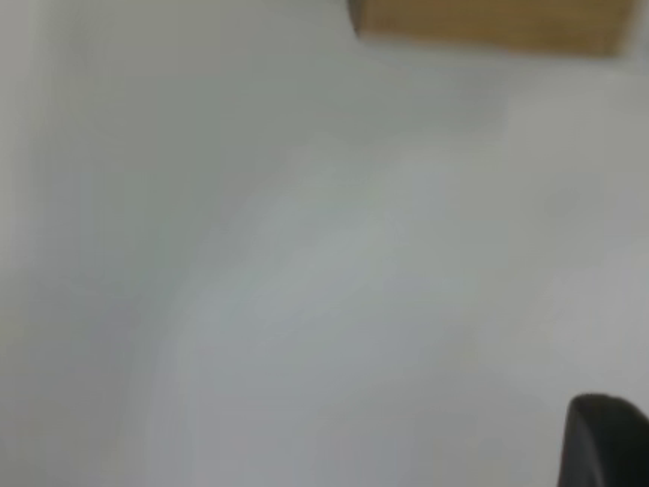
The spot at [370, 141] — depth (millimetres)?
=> 265mm, roughly.
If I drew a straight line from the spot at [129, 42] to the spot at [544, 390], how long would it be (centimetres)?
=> About 17.7cm, straight-line.
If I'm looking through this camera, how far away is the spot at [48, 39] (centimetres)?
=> The camera is 24.6cm from the spot at [48, 39].
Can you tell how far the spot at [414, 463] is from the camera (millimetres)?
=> 328mm, roughly.
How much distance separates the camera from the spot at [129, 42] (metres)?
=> About 0.248m.
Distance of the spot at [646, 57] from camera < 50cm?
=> yes
